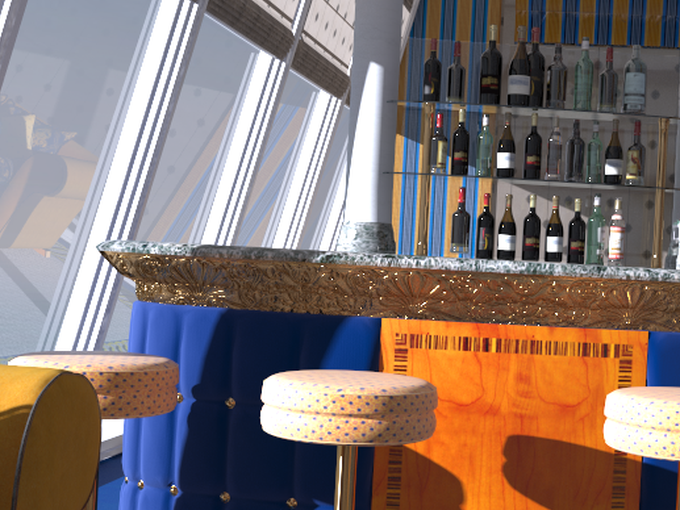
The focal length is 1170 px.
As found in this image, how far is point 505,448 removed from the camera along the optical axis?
299cm

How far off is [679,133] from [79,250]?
2312 cm

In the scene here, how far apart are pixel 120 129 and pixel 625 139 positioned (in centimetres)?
2333

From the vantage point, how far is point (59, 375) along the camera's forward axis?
1.97m

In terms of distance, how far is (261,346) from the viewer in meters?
3.08

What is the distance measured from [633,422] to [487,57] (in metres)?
2.06

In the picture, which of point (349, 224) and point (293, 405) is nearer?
point (293, 405)

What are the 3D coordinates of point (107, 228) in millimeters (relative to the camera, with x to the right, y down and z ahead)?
(-1039, -121, 5408)

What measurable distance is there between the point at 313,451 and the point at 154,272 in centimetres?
64

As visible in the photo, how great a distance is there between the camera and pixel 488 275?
2.93 m

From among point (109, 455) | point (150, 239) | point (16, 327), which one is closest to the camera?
point (109, 455)

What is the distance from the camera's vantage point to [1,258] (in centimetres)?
2526

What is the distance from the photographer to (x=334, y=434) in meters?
2.44

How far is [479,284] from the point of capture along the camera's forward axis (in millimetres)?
2945

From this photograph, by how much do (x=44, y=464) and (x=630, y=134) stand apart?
2.99 meters

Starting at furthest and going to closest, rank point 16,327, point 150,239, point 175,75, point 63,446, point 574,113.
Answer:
point 150,239 → point 16,327 → point 175,75 → point 574,113 → point 63,446

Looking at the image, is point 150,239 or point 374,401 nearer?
point 374,401

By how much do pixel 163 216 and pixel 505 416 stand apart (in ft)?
82.6

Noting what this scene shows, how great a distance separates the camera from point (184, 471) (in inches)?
124

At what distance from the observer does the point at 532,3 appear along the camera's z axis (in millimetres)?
9394

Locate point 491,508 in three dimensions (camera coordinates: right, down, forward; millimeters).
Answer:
(391, 655, 2992)

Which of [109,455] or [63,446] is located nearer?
[63,446]

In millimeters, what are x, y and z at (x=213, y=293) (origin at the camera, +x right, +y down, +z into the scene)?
(-328, 102, 3127)
